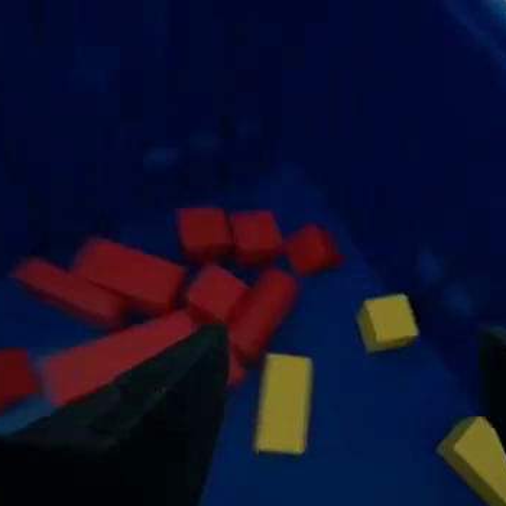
**Question:** For grasp planning: is the width of the yellow block at (284, 388) less than 70 mm? Reply YES or NO.
**Answer:** YES

**Question:** Which way across the photo must the yellow block at (284, 388) be dragged so that it reaches the yellow cube at (386, 317)? Answer right or left.
**Answer:** Right

**Question:** With the gripper camera view in mind, would the yellow cube at (386, 317) be narrower than 80 mm? Reply YES or NO.
**Answer:** YES

